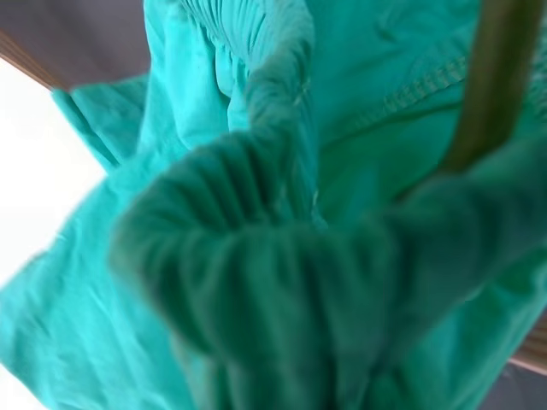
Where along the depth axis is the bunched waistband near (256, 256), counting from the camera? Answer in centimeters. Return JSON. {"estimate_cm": 7.6}
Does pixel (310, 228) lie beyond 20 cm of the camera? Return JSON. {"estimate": false}
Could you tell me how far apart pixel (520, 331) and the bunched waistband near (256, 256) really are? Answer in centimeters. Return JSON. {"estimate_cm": 9.4}
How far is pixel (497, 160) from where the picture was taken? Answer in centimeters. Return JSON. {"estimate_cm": 9.8}
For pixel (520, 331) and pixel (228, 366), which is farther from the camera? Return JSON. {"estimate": "pixel (520, 331)"}
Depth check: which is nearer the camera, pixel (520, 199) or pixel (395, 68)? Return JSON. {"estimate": "pixel (520, 199)"}
